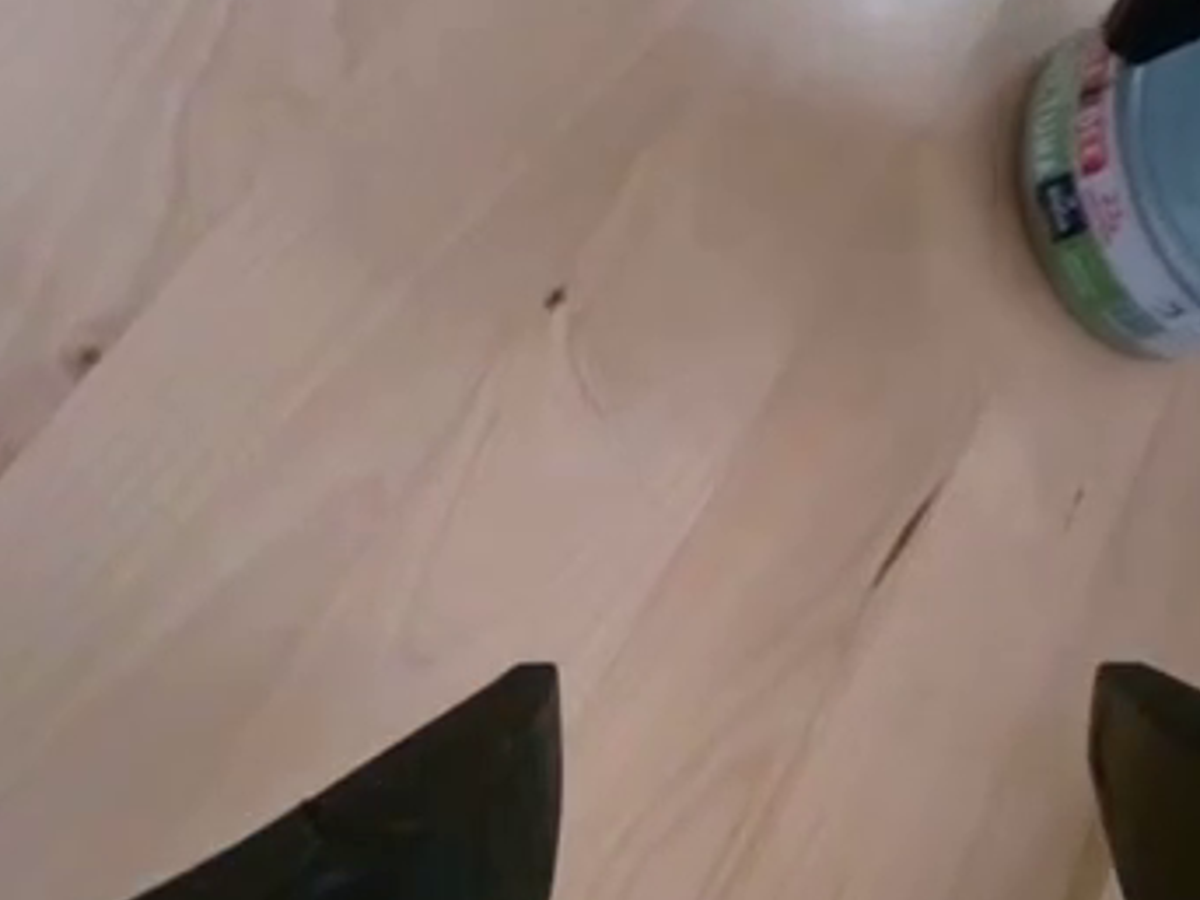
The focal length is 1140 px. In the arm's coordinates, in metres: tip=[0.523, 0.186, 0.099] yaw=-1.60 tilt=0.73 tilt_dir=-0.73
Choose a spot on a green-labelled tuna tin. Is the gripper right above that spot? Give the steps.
Green-labelled tuna tin: at (1187, 148)
Where the gripper would land: (497, 736)
Error right in the picture ≈ 0.135 m
Error up in the picture ≈ 0.125 m
Picture right, in the arm's axes = (cos(yaw), sin(yaw)) = (cos(-1.60), sin(-1.60)) = (-0.029, -1.000)
Picture up, in the arm's axes = (-sin(yaw), cos(yaw)) = (1.000, -0.029)
Move = error right × picture right + error up × picture up = 0.135 × (-0.029, -1.000) + 0.125 × (1.000, -0.029) = (0.121, -0.139) m
Goal = tip + move = (0.523, 0.186) + (0.121, -0.139) = (0.644, 0.047) m
Distance to move = √(0.121² + (-0.139)²) = 0.184 m
Lined up (within 0.02 m)? 0.184 ≥ 0.02, so no
